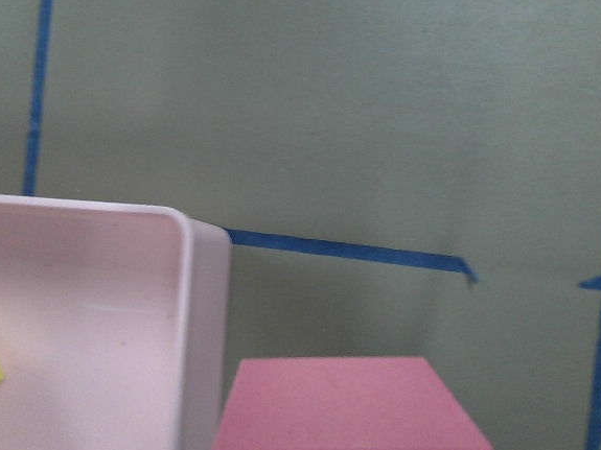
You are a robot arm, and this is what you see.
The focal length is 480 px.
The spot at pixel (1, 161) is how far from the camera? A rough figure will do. Maybe 35 cm.
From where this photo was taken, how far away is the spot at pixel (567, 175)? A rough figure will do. Approximately 30 cm.
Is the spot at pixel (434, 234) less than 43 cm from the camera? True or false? true
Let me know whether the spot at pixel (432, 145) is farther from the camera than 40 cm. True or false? false
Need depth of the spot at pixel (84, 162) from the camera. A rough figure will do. Maybe 34 cm.
